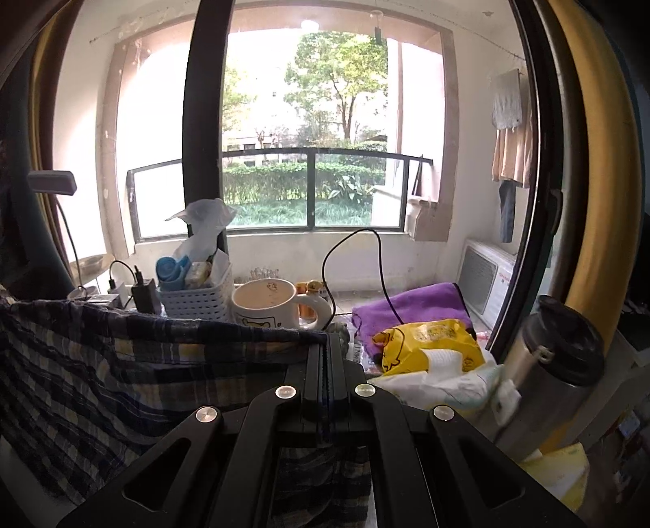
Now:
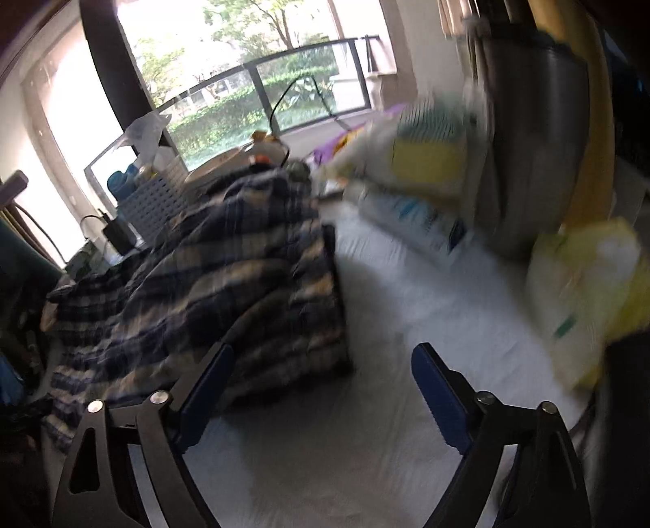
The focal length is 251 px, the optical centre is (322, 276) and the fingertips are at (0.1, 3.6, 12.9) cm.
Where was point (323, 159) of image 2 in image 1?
[362, 329]
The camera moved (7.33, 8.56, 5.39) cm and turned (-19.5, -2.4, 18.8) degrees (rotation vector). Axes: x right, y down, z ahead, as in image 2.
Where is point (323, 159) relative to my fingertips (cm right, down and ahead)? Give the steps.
In image 1: (362, 329)
Lens distortion: too large to triangulate
Depth ≈ 30.7 cm
Right of the camera ≈ 0.0 cm
Down from the camera ≈ -15.5 cm
From the fingertips = (right, down, depth) - fingertips = (0.0, -15.5, 30.7) - (0.1, 3.6, 12.9) = (-0.1, -19.1, 17.8) cm
Between the fingers? no
